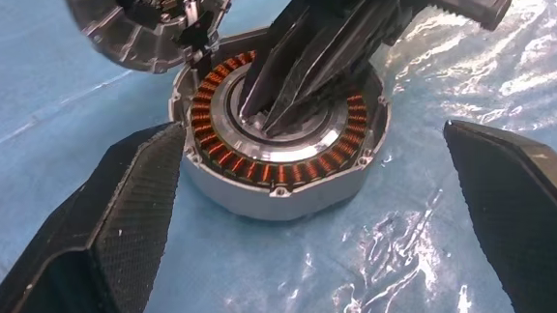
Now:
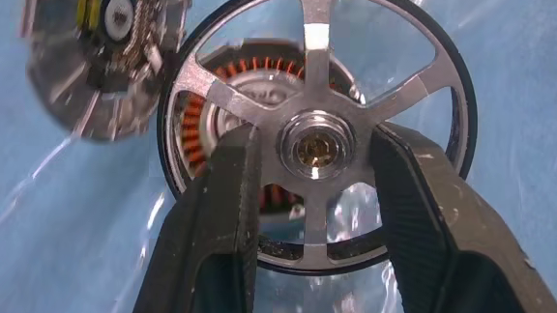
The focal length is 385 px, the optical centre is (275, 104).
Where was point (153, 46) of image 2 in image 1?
[193, 1]
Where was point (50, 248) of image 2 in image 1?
[41, 170]
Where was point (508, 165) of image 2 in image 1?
hidden
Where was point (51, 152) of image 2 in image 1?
[80, 91]
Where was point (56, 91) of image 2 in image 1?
out of view
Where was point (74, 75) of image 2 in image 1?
out of view
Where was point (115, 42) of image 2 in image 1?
out of view
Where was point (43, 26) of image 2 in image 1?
out of view
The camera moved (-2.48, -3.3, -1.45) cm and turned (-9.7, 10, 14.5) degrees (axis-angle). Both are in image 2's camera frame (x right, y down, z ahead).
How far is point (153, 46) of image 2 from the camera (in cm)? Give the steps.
Same point in image 1: (193, 1)
Lens distortion: small
Corrected for the turn = (193, 1) rotated by (9.7, -10, -14.5) degrees = (77, -45)
Disparity in y = -45 - 46 = -91 px
Pixels from centre = -45 - 104 = -149 px
Depth = (focal length · move down - pixels from centre · move ahead) / disparity = (385 · (-3.3) - (-149) · (-1.45)) / (-91) = (-1270.5 - 216.05) / (-91) = -1486.55 / (-91) = 16.3 cm
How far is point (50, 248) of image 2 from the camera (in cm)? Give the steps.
Same point in image 1: (41, 170)
Lens distortion: small
Corrected for the turn = (41, 170) rotated by (9.7, -10, -14.5) degrees = (-34, 180)
Disparity in x = -34 - 50 = -84 px
Pixels from centre = -34 - 275 = -309 px
Depth = (focal length · move right - pixels from centre · move ahead) / disparity = (385 · (-2.48) - (-309) · (-1.45)) / (-84) = (-954.8 - 448.05) / (-84) = -1402.85 / (-84) = 16.7 cm
